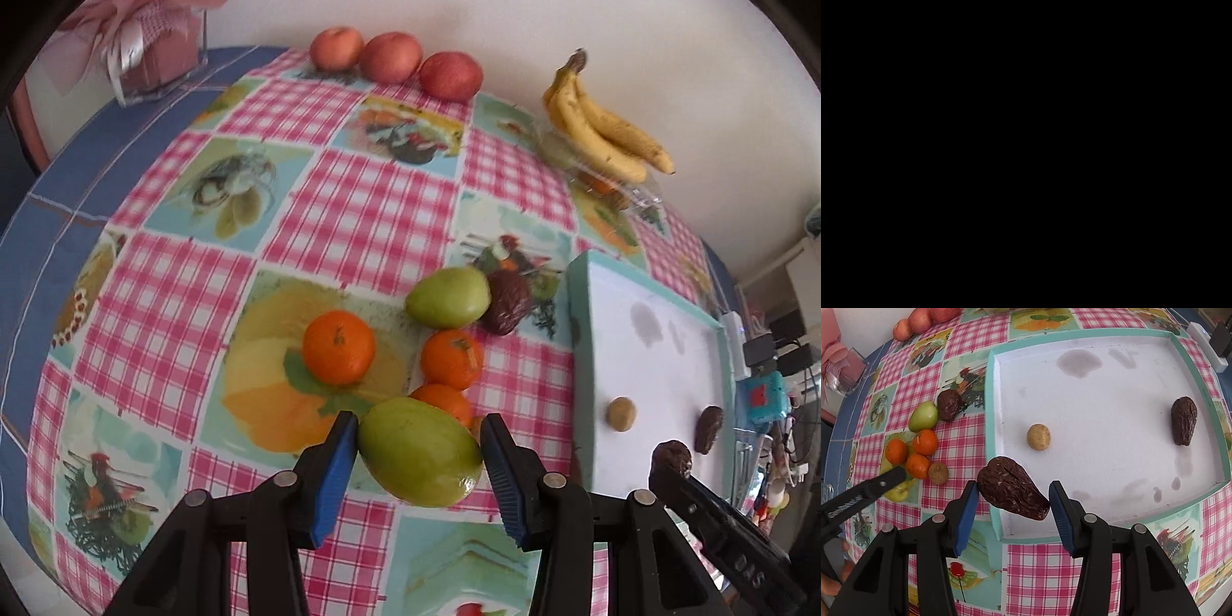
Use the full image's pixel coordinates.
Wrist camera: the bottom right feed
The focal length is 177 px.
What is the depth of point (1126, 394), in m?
0.17
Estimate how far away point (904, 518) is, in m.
0.20
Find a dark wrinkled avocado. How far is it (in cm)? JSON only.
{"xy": [1012, 495], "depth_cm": 10.3}
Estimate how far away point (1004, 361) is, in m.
0.23
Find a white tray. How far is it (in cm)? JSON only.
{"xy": [993, 426], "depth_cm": 18.9}
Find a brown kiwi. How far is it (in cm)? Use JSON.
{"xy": [938, 473], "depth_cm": 19.0}
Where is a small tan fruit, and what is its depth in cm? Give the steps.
Location: (1038, 436)
Endpoints: (1038, 423), (1038, 451)
Size in the image = 451 - 423 = 28 px
Real size ≈ 2.7 cm
Depth = focal length · real size / size in the image = 177 · 2.7 / 28 = 17.1 cm
